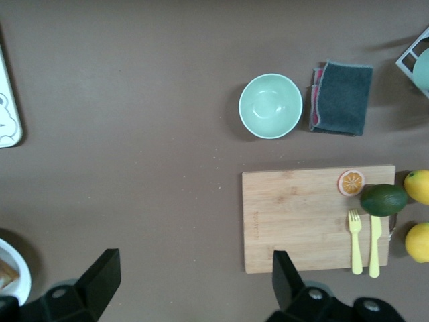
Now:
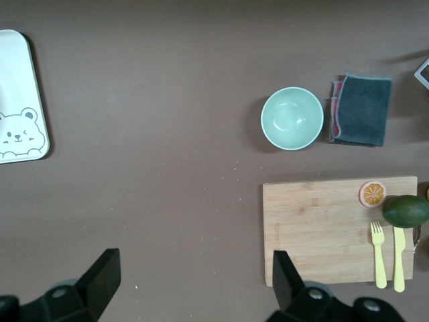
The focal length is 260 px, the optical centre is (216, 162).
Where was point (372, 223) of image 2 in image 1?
[350, 212]
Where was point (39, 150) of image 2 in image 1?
[12, 137]
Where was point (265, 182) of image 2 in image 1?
[244, 170]
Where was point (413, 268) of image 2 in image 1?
[388, 255]
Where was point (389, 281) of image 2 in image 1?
[364, 267]
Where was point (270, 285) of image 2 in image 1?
[249, 272]
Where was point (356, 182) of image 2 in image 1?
[336, 171]
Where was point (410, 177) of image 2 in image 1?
[388, 166]
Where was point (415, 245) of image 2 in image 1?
[391, 233]
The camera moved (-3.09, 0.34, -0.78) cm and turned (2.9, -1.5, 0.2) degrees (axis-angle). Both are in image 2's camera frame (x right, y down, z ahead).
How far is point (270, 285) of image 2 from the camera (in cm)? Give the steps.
Match in image 1: (249, 272)
Lens distortion: small
Corrected for the turn = (249, 272) rotated by (-2.9, 1.5, -0.2) degrees = (257, 288)
Shift in x = 257 - 270 = -13 px
Pixels from centre = 257 - 216 = 41 px
Depth = (focal length * move right - pixels from centre * move ahead) / shift = (260 * (-3.09) - 41 * (-0.78)) / (-13) = (-803.4 - (-31.98)) / (-13) = -771.42 / (-13) = 59.3 cm
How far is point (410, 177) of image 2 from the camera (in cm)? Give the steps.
Match in image 1: (388, 166)
Lens distortion: small
Corrected for the turn = (388, 166) rotated by (-2.9, 1.5, -0.2) degrees = (398, 179)
Shift in x = 398 - 410 = -12 px
Pixels from centre = 398 - 216 = 182 px
Depth = (focal length * move right - pixels from centre * move ahead) / shift = (260 * (-3.09) - 182 * (-0.78)) / (-12) = (-803.4 - (-141.96)) / (-12) = -661.44 / (-12) = 55.1 cm
